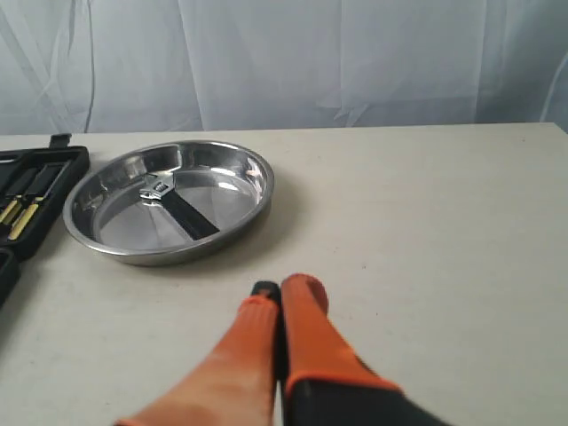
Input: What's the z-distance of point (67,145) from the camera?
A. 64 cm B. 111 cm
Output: A.
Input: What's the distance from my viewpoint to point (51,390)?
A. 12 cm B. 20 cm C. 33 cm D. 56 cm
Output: C.
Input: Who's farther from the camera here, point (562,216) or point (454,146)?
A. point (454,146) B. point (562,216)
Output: A.
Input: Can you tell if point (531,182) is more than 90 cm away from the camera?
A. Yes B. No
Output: B.
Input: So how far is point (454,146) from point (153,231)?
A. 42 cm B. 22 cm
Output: A.
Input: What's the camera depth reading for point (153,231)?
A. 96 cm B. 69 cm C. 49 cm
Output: C.
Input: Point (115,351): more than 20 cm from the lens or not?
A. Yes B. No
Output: A.
